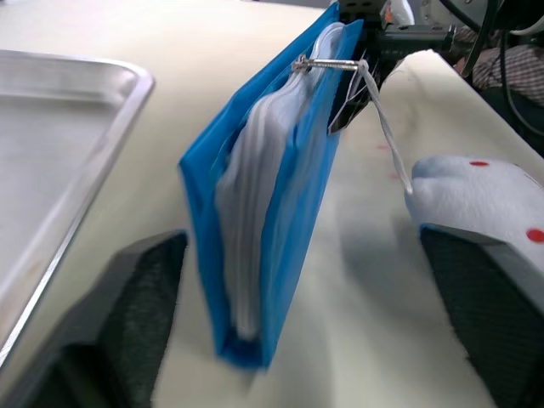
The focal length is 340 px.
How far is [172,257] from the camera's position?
8.7 cm

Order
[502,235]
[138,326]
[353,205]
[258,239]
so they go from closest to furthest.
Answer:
[138,326]
[258,239]
[502,235]
[353,205]

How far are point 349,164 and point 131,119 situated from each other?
0.143m

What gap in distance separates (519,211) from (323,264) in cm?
8.3

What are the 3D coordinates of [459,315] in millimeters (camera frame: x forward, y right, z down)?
(82, 46, 28)

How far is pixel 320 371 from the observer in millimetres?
125

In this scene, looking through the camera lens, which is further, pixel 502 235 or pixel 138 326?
pixel 502 235

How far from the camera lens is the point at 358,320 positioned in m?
0.143

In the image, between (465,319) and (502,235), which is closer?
(465,319)

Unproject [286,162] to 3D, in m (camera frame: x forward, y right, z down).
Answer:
(0.086, 0.003, -0.011)

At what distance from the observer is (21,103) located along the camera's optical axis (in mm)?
248

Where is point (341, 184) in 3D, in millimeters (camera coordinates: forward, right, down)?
(212, 43, -13)

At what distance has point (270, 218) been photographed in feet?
0.290

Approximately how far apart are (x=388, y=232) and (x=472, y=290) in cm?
11.0

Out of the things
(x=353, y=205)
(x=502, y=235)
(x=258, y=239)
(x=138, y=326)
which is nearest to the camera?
(x=138, y=326)

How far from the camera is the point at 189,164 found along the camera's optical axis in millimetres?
74

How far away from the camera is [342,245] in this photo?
174mm

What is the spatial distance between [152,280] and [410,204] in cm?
11.0

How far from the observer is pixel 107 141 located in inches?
7.09

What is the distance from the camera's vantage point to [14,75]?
0.246 meters

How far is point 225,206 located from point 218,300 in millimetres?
32

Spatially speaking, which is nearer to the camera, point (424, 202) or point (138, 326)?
point (138, 326)

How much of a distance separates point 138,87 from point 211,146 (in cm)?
17.9
